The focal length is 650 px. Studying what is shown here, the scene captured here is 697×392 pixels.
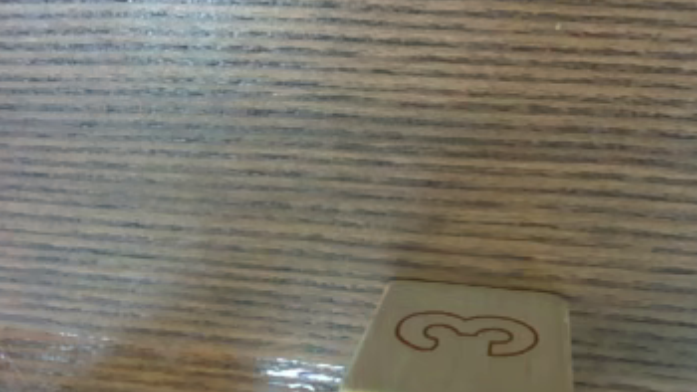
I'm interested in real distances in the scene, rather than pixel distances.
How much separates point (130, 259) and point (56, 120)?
2.6 centimetres

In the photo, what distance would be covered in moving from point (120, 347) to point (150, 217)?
0.03 metres

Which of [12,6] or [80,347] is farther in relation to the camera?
[80,347]

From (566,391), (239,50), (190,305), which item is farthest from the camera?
(190,305)

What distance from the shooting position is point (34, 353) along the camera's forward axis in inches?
5.35

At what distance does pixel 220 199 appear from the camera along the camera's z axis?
11.1cm

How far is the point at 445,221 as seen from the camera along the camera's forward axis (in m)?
0.10

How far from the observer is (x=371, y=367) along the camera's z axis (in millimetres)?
85

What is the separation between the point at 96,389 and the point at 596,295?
98 millimetres

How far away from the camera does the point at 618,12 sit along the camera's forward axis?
0.08 m

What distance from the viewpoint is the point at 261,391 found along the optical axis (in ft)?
0.41

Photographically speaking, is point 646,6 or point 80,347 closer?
point 646,6

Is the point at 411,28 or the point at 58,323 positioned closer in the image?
the point at 411,28

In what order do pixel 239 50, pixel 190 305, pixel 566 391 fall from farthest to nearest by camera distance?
1. pixel 190 305
2. pixel 239 50
3. pixel 566 391

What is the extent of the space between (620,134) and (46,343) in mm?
113

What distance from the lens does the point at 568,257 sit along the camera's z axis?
0.10 metres

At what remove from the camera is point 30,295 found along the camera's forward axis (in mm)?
130

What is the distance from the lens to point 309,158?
104 mm

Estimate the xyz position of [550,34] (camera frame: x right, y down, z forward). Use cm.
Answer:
(2.8, -2.2, 8.7)

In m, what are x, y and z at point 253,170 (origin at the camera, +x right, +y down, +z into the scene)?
(-0.015, -0.004, 0.108)

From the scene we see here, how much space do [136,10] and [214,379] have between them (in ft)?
0.22

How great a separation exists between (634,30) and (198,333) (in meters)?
0.09

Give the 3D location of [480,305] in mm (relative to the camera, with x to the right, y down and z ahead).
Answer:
(21, 17, 98)
